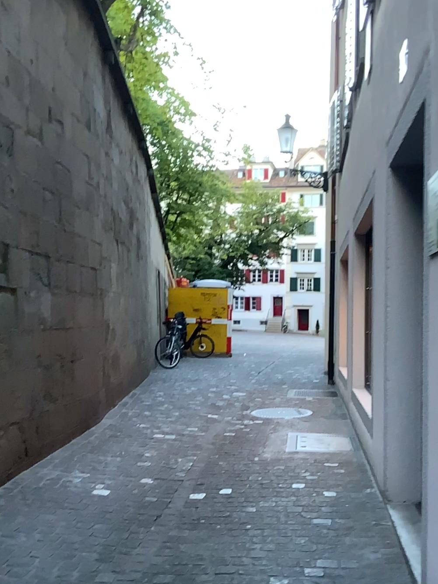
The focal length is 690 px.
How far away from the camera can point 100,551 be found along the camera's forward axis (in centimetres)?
349

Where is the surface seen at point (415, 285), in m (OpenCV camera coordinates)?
(1.13, -0.04, 3.94)

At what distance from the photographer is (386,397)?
4.46 metres

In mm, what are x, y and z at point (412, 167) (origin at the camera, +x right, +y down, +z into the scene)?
(1034, -667, 3673)

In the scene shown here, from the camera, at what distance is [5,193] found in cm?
502

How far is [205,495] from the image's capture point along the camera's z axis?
174 inches

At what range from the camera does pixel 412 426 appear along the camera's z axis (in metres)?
4.07

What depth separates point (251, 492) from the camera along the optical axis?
14.7 feet

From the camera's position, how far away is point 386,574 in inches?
123

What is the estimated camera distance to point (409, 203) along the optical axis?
3991mm

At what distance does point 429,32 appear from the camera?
2.65m
